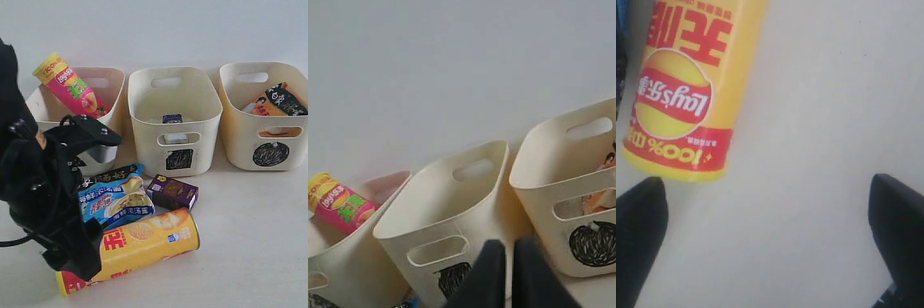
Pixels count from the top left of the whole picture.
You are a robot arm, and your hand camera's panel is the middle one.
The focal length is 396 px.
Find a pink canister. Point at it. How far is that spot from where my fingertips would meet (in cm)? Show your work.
Where the fingertips would meet: at (508, 265), depth ~ 12.0 cm
Pink canister: at (334, 203), depth ~ 65.7 cm
Ahead = object depth - fingertip depth = 65.7 - 12.0 = 53.7 cm
Right of the fingertips ~ -28.6 cm
Down from the fingertips ~ 3.9 cm
Straight-line distance = sqrt(ahead**2 + right**2 + down**2) = sqrt(53.7**2 + (-28.6)**2 + 3.9**2) = 61.0 cm
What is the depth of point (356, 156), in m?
0.74
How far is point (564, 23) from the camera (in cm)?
58.2
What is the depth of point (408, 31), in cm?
62.1
